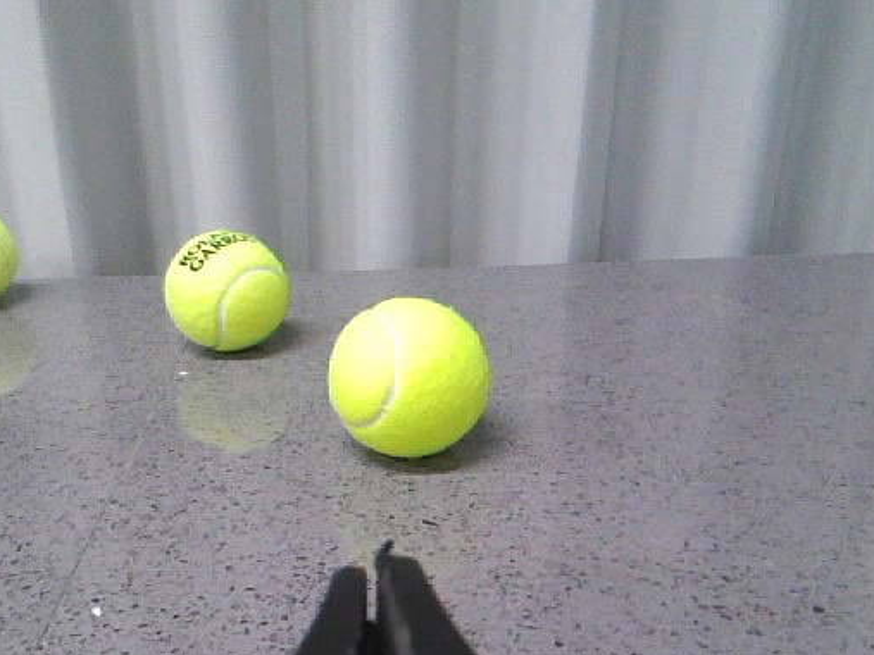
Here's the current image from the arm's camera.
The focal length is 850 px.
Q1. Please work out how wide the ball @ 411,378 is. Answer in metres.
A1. 0.065 m

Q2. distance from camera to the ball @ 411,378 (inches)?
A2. Approximately 12.8 in.

